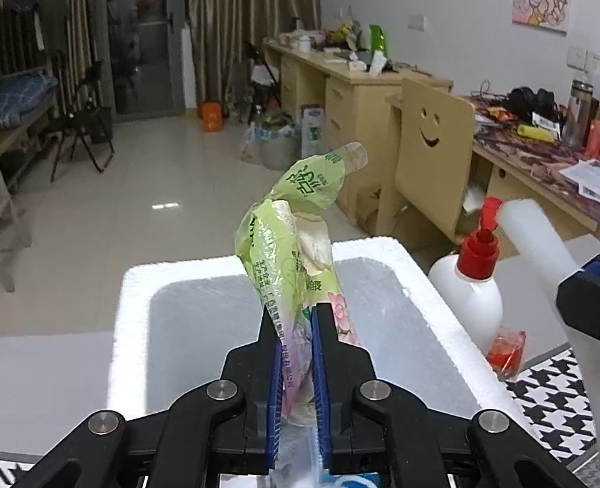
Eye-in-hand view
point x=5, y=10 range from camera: 2212 millimeters
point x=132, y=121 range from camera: 3396 millimeters
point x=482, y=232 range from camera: 232 millimeters
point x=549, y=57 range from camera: 1127 millimeters
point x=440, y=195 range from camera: 1128 millimeters
